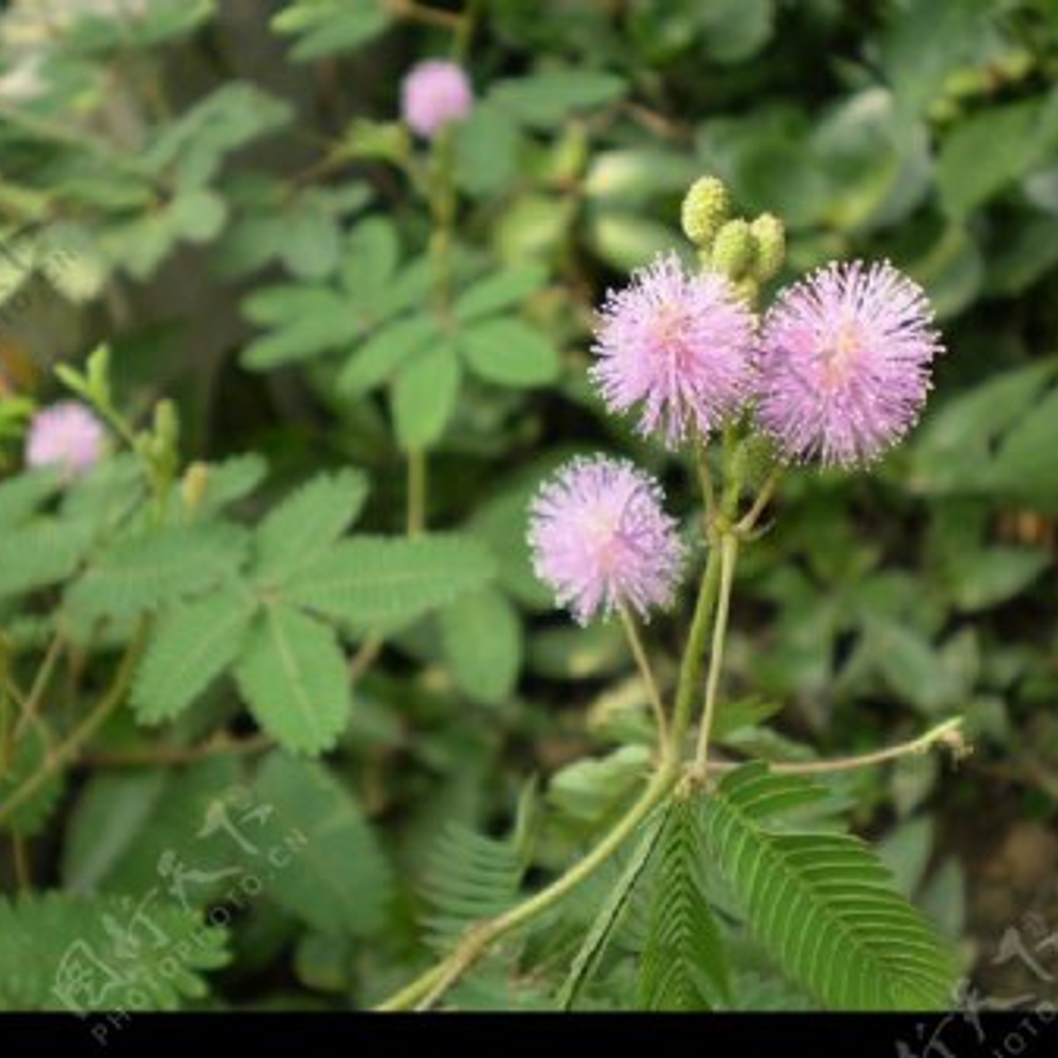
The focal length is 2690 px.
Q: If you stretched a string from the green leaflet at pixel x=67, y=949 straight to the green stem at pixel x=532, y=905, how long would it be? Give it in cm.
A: 9.4 cm
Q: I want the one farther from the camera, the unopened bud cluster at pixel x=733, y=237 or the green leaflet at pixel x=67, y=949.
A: the green leaflet
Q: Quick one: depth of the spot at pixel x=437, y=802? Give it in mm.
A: 492 mm
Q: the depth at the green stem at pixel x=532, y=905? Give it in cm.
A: 29.4 cm
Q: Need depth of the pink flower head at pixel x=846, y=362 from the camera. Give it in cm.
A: 25.8 cm
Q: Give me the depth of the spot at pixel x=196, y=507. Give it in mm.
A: 378 mm
